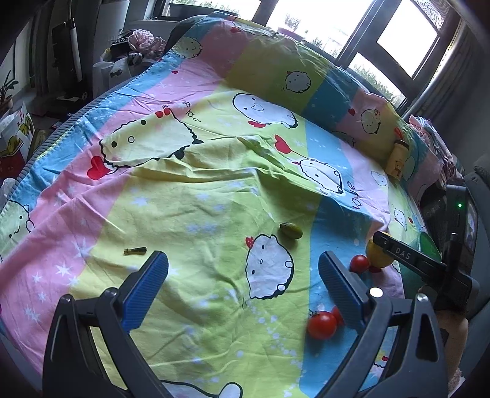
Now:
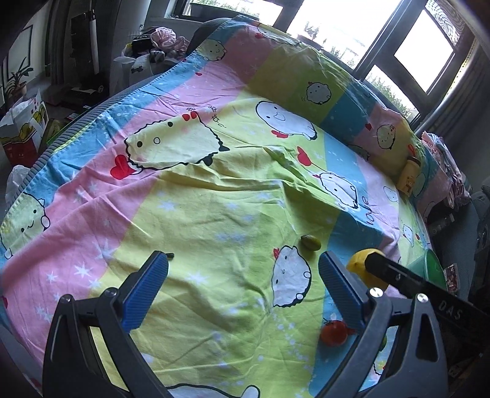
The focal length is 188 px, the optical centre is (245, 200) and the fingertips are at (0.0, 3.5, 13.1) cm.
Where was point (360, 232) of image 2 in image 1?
[346, 217]
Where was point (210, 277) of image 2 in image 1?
[180, 269]
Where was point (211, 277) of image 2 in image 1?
[181, 269]
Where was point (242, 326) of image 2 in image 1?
[214, 320]
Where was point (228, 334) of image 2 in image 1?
[200, 327]
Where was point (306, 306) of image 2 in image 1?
[289, 297]
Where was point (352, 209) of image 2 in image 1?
[336, 194]
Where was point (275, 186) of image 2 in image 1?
[248, 174]
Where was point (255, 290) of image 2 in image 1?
[226, 281]
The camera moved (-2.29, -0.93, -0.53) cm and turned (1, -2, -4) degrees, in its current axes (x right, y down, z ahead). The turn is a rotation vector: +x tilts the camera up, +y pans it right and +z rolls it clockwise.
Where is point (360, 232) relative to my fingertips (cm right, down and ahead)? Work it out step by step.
In image 1: (346, 217)
Lens distortion: too large to triangulate
Depth ≈ 25.6 cm
Right of the camera ≈ 18.2 cm
Down from the camera ≈ 5.1 cm
From the fingertips = (right, down, depth) − fingertips = (18.2, 5.1, 25.6) − (0.0, 3.5, 13.1) = (18.2, 1.6, 12.5) cm
Is that point where the fingertips would close? no
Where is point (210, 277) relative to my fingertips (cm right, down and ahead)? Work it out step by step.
In image 1: (180, 269)
Lens distortion: too large to triangulate
Depth ≈ 14.9 cm
Right of the camera ≈ -3.0 cm
Down from the camera ≈ 6.6 cm
From the fingertips = (right, down, depth) − fingertips = (-3.0, 6.6, 14.9) − (0.0, 3.5, 13.1) = (-3.0, 3.1, 1.8) cm
Is that point where the fingertips would close? no
